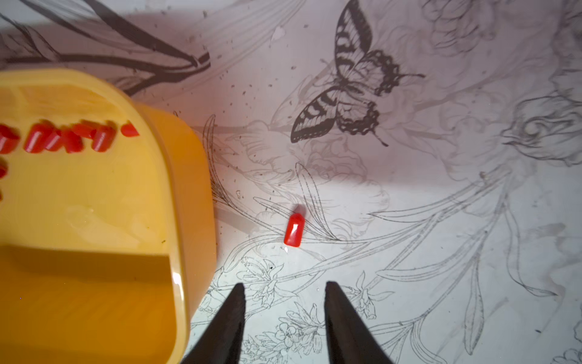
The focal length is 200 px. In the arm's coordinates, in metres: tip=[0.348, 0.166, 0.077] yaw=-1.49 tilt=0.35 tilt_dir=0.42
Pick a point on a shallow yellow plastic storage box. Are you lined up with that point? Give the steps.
Shallow yellow plastic storage box: at (108, 245)
Going straight down, the gripper lands at: (296, 240)
Error right in the picture ≈ -0.168 m
Error up in the picture ≈ -0.017 m
Picture right, in the arm's axes = (cos(yaw), sin(yaw)) = (cos(-1.49), sin(-1.49)) = (0.081, -0.997)
Picture up, in the arm's axes = (-sin(yaw), cos(yaw)) = (0.997, 0.081)
Move = error right × picture right + error up × picture up = -0.168 × (0.081, -0.997) + (-0.017) × (0.997, 0.081) = (-0.031, 0.166) m
New position = tip + move = (0.348, 0.166) + (-0.031, 0.166) = (0.317, 0.332) m
Distance to move = √((-0.031)² + 0.166²) = 0.169 m
Lined up (within 0.02 m)? 0.169 ≥ 0.02, so no
